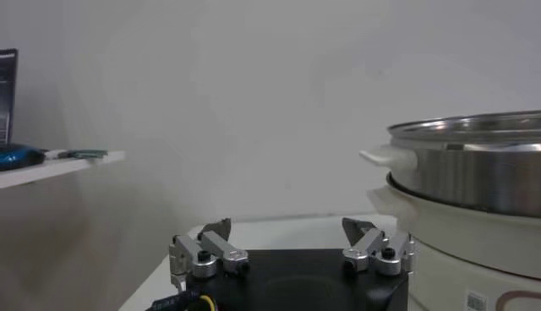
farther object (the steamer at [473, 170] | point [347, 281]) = the steamer at [473, 170]
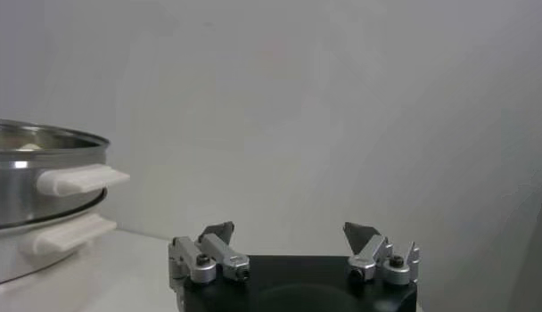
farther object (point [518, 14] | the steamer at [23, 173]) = point [518, 14]
